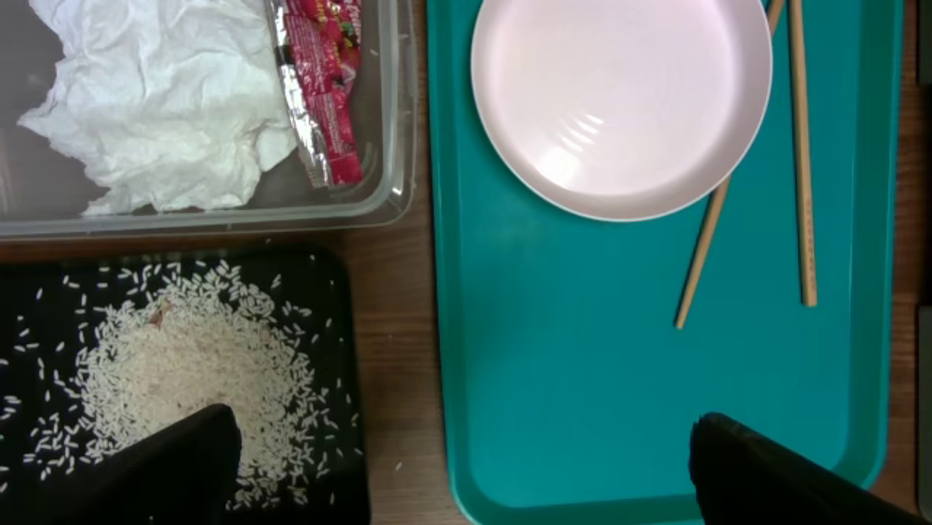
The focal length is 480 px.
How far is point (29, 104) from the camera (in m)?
0.278
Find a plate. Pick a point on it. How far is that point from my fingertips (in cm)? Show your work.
Where the fingertips would meet: at (462, 431), depth ≈ 9.5 cm
Plate: at (622, 82), depth ≈ 30.1 cm
Ahead = object depth - fingertip depth = 30.1 - 9.5 = 20.6 cm
Right of the fingertips ≈ 10.0 cm
Down from the fingertips ≈ -15.0 cm
Distance = sqrt(ahead^2 + right^2 + down^2) = sqrt(20.6^2 + 10.0^2 + (-15.0)^2) = 27.4 cm
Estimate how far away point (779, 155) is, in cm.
31.5
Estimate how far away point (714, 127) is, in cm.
30.4
